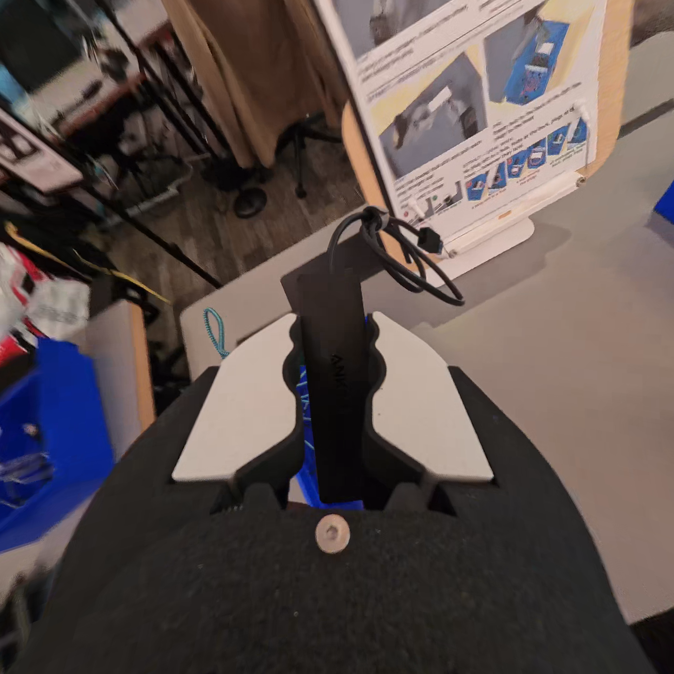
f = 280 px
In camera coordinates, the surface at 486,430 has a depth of 0.07 m.
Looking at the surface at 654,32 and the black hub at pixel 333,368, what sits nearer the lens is the black hub at pixel 333,368.
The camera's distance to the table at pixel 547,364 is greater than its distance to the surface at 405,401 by 0.35 m.
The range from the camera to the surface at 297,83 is 1.29 m.
